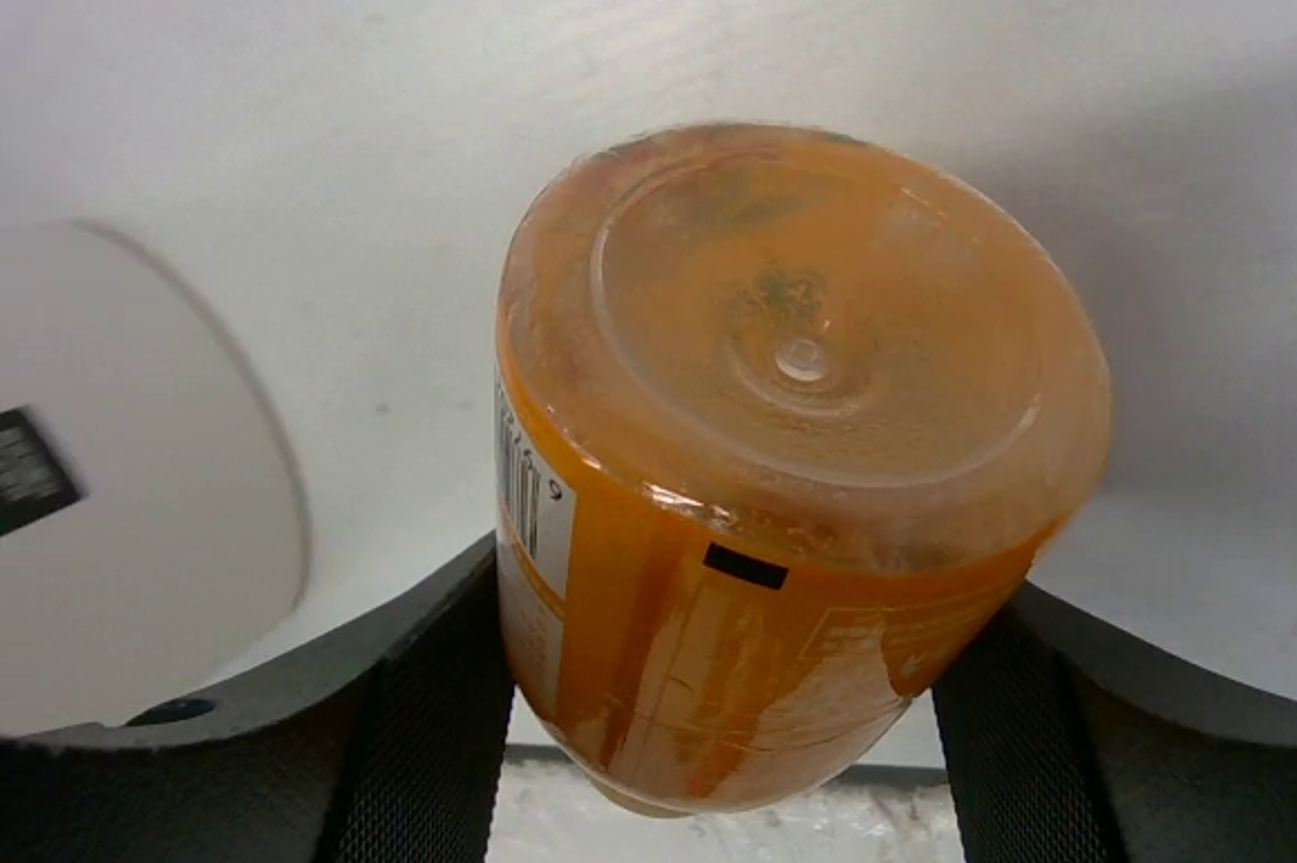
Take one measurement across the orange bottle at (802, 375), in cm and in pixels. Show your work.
True span ≈ 7.9 cm
Edge pixels: (802, 130), (802, 790)
Apparent span = 790 - 130 = 660 px
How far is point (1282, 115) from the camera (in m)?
0.120
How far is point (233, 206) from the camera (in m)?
0.229
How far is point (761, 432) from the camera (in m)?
0.080
